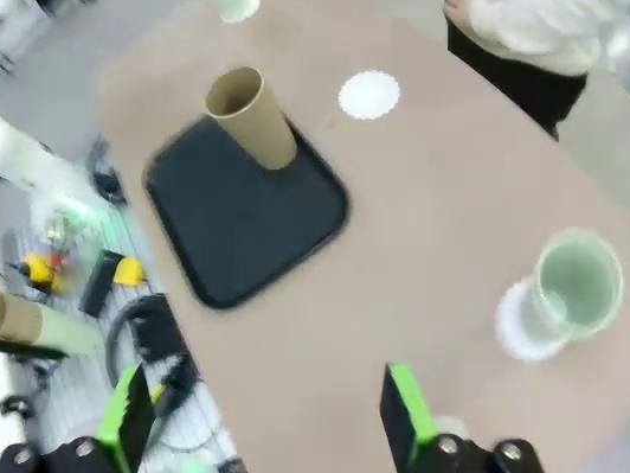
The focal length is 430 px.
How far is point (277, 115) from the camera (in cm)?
56.0
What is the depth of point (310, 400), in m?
0.519
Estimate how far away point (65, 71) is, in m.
2.744
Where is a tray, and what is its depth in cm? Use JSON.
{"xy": [245, 209], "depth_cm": 64.6}
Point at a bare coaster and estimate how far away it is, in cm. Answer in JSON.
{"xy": [368, 93], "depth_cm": 63.0}
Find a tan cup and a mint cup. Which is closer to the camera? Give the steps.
Tan cup: pixel (250, 114), depth ~ 51.0 cm
Mint cup: pixel (578, 285), depth ~ 36.9 cm
Depths: 36.9 < 51.0
Answer: mint cup
